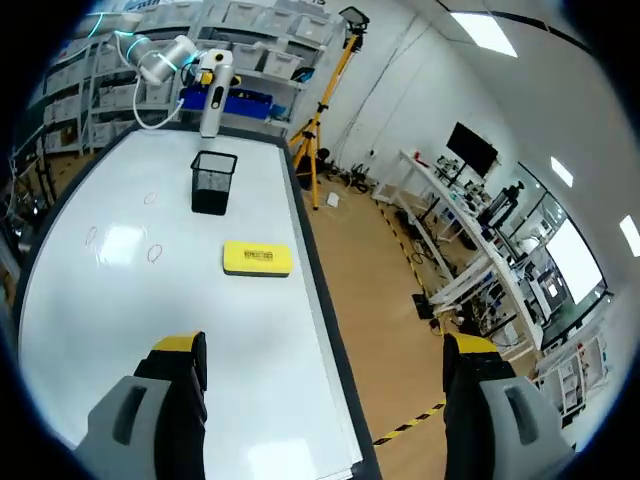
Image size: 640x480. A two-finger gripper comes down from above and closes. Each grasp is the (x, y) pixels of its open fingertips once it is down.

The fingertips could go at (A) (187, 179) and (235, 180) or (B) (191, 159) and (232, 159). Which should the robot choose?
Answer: A

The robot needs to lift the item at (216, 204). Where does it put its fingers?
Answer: [[191, 171], [236, 177]]

